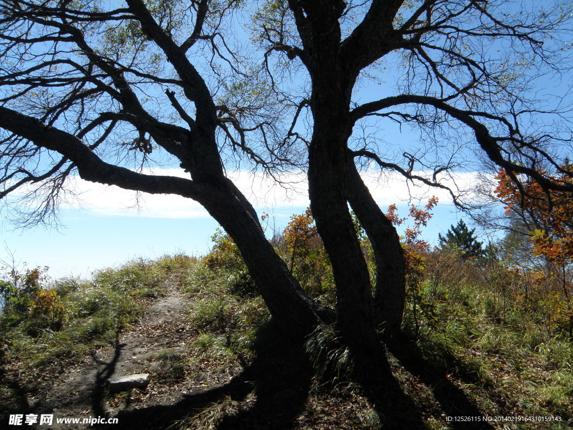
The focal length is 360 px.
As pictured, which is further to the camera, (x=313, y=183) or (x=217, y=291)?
(x=217, y=291)

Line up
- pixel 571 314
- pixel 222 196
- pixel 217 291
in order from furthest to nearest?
pixel 217 291, pixel 571 314, pixel 222 196

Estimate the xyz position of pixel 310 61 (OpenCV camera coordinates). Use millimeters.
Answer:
(252, -1629, 3783)

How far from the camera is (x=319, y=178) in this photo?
4.02 meters

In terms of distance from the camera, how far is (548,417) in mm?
3580

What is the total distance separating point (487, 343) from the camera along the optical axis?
5.09m

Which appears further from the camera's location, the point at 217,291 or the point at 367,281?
the point at 217,291

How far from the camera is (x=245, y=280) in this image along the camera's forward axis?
790 centimetres

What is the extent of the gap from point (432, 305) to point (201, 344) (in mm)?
3379

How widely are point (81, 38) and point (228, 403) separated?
18.5ft

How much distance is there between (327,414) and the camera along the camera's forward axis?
11.6 feet

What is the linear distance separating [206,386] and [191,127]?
11.3 ft

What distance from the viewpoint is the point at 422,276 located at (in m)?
5.48

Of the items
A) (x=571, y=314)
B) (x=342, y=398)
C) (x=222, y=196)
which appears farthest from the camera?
(x=571, y=314)

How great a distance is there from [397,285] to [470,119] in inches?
89.4

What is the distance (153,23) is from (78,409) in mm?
5246

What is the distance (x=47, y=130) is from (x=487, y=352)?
244 inches

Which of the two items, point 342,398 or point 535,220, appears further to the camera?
point 535,220

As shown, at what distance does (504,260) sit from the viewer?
7.63 metres

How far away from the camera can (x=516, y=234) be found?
46.8ft

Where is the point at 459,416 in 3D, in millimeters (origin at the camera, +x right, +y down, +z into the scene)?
(1731, 2016, 3566)

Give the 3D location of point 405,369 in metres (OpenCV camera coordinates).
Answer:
(1.41, 1.84, 4.23)

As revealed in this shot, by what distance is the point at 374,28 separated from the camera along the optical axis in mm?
3773
